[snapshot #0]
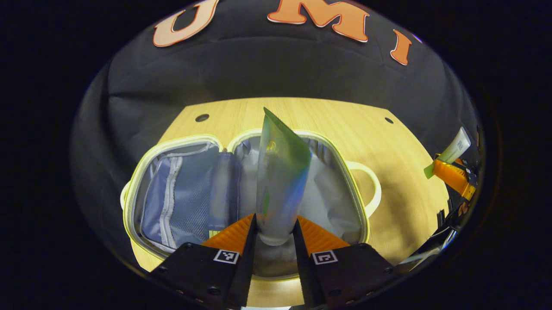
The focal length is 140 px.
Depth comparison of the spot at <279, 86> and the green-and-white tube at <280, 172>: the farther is the spot at <279, 86>.
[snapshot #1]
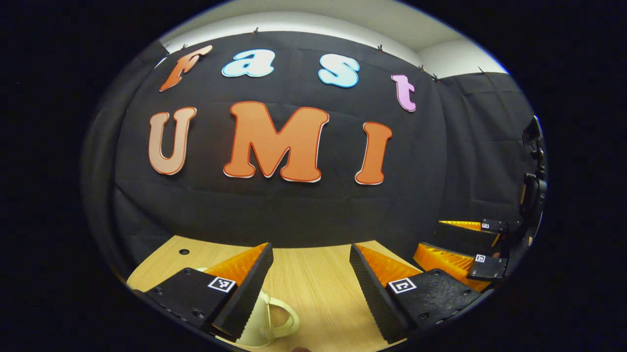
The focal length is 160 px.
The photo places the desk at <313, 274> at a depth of 43.7 centimetres.
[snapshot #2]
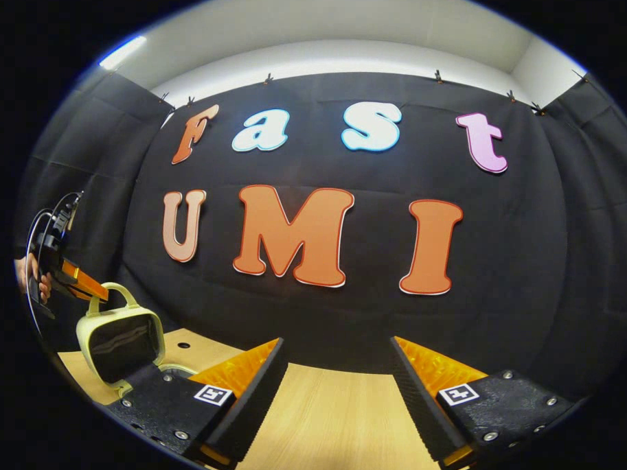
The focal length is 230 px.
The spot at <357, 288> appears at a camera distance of 58.5 centimetres.
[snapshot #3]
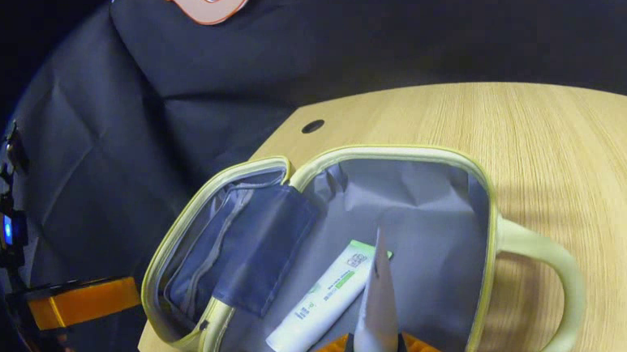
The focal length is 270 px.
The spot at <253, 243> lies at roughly 25.0 centimetres from the camera.
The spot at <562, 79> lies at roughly 28.1 centimetres from the camera.
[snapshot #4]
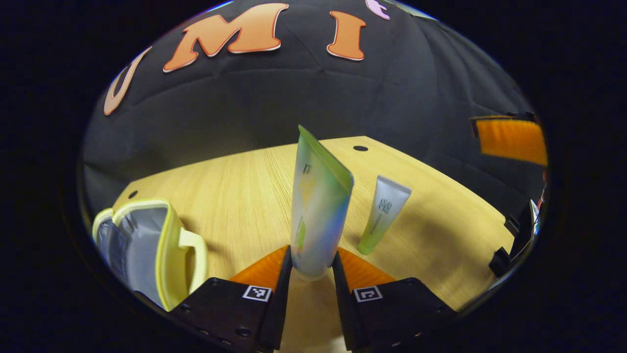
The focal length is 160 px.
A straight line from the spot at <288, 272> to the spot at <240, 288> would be 4.5 centimetres long.
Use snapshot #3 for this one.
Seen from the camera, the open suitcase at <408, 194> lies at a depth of 27.9 centimetres.
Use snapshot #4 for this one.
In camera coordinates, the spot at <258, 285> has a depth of 7.1 centimetres.
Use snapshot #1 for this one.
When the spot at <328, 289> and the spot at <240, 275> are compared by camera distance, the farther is the spot at <328, 289>.
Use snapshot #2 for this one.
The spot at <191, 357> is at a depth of 57.7 centimetres.
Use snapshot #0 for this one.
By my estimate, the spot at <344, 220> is 18.8 centimetres from the camera.
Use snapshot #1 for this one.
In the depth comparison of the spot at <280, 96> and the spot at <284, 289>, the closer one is the spot at <284, 289>.
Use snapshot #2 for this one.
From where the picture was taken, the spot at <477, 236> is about 50.9 centimetres away.
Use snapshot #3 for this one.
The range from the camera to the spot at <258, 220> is 27.6 centimetres.
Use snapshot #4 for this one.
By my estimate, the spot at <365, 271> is 9.2 centimetres from the camera.
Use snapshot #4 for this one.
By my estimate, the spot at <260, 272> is 8.8 centimetres from the camera.
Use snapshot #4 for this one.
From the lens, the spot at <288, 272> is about 9.9 centimetres away.
